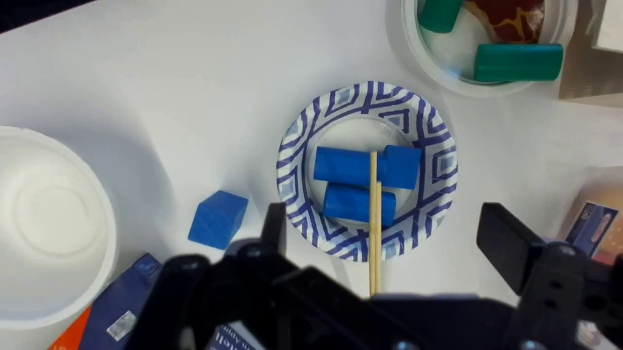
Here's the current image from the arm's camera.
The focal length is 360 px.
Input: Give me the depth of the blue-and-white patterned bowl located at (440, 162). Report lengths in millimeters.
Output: Approximately 303 mm.
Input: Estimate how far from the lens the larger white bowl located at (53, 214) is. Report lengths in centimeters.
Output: 31.3 cm from the camera.
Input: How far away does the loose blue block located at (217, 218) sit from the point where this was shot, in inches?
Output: Maybe 10.5 in.
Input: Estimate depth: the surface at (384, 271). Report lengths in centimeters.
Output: About 34.1 cm from the camera.
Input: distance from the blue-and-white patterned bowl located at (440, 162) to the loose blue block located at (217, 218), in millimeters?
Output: Somewhere around 188 mm.
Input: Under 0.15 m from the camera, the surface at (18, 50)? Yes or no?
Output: No
